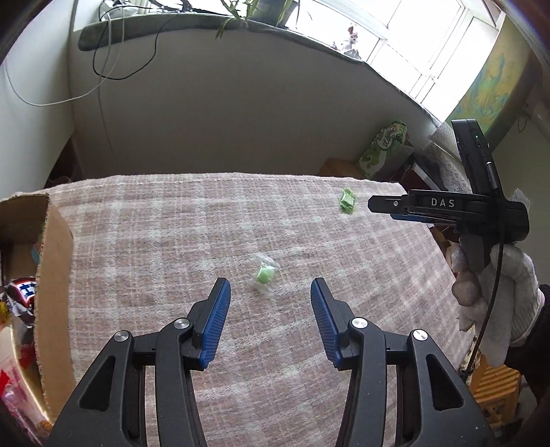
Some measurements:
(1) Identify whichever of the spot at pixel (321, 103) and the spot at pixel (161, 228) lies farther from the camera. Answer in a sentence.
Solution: Comparing the spot at pixel (161, 228) and the spot at pixel (321, 103), the more distant object is the spot at pixel (321, 103).
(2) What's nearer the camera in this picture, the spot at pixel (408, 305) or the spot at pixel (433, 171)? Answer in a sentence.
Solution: From the camera's viewpoint, the closer of the spot at pixel (408, 305) and the spot at pixel (433, 171) is the spot at pixel (408, 305).
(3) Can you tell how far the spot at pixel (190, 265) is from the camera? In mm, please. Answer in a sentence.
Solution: The distance from the camera to the spot at pixel (190, 265) is 186 mm.
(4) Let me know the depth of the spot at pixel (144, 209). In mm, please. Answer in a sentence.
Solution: From the look of it, the spot at pixel (144, 209) is 199 mm from the camera.
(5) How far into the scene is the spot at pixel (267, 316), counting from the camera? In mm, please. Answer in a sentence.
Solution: Measured from the camera, the spot at pixel (267, 316) is 183 mm away.
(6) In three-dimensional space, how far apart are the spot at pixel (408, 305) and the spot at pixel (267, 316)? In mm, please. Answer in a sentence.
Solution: distance from the spot at pixel (408, 305) to the spot at pixel (267, 316) is roughly 210 mm
